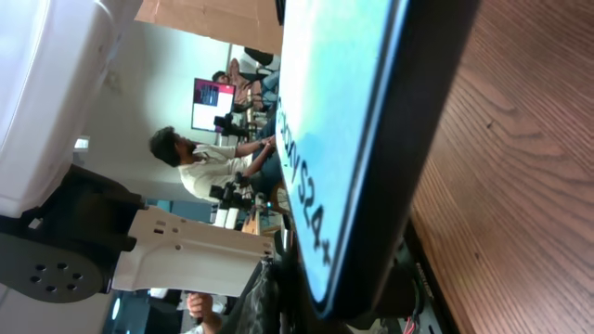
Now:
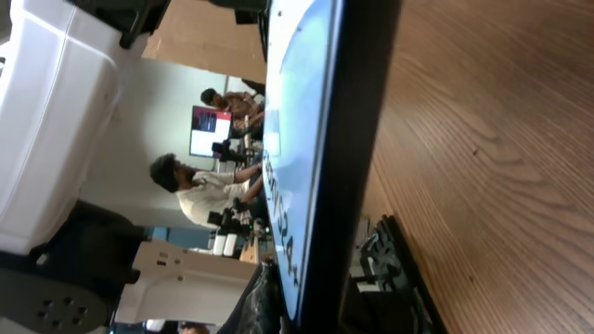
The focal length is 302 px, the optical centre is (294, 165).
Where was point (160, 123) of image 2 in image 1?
[161, 96]
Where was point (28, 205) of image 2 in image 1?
[12, 170]
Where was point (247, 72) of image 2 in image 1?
[250, 41]
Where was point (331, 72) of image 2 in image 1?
moved
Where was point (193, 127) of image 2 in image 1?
[195, 100]
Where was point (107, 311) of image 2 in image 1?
[102, 278]
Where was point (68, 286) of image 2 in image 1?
[60, 255]
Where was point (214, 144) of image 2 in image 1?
[217, 118]
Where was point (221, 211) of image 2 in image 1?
[223, 186]
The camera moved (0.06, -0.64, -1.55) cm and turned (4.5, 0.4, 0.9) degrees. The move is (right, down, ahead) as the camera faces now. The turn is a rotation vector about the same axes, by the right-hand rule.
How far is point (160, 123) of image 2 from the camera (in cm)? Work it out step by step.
Match in image 1: (161, 96)
Lens distortion: small
Corrected for the turn = (161, 96) rotated by (-4.5, -0.4, -0.9) degrees = (160, 122)
Parallax in y = 122 - 123 = -1 px, too small to triangulate
Depth by eye: about 351.7 cm
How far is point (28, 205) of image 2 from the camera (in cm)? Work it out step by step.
Match in image 1: (12, 170)
Lens distortion: small
Corrected for the turn = (12, 170) rotated by (-4.5, -0.4, -0.9) degrees = (7, 198)
Parallax in x = 7 - 28 = -21 px
Pixels from centre = 7 - 294 = -287 px
Depth = (focal length * move right - pixels from centre * move ahead) / parallax = (302 * 0.06 - (-287) * (-1.55)) / (-21) = (18.12 - 444.85) / (-21) = -426.73 / (-21) = 20.3 cm
